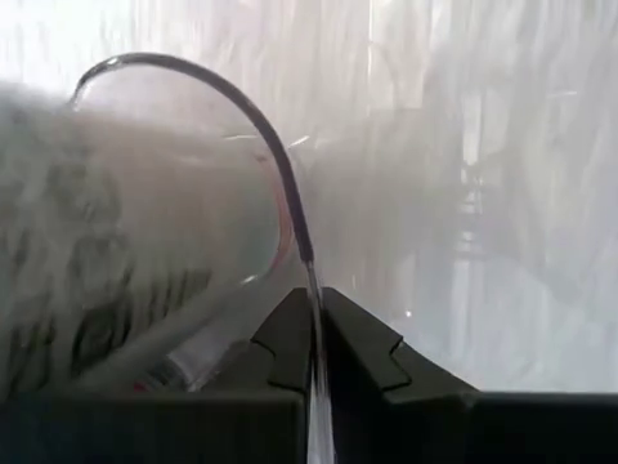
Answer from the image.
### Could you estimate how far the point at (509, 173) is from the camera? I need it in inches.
6.7 in, roughly.

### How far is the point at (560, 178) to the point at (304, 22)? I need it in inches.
Looks like 4.6 in.

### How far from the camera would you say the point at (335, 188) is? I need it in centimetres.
The point at (335, 188) sits about 17.9 cm away.

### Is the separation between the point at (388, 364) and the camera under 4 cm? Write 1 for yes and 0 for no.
0

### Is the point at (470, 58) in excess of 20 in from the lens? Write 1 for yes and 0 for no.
0

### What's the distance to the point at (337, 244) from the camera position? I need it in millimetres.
That's 184 mm.

